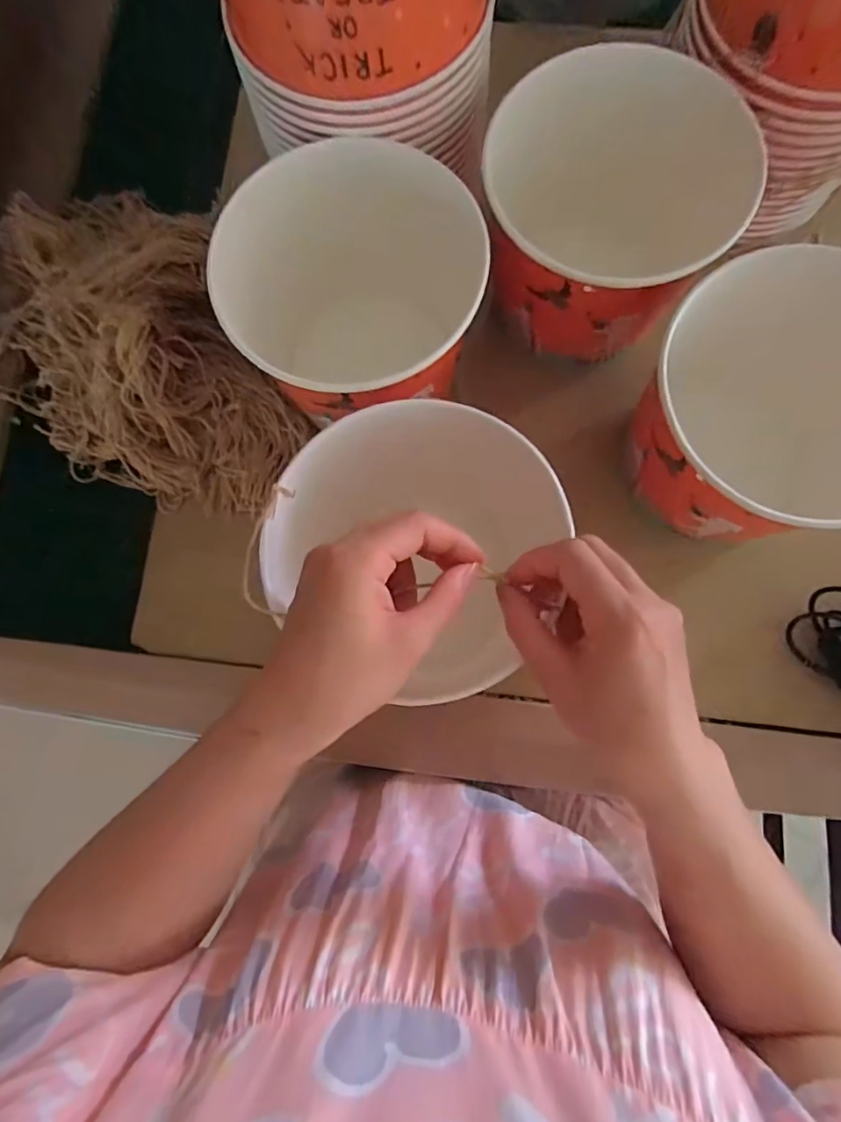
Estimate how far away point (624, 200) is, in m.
0.339
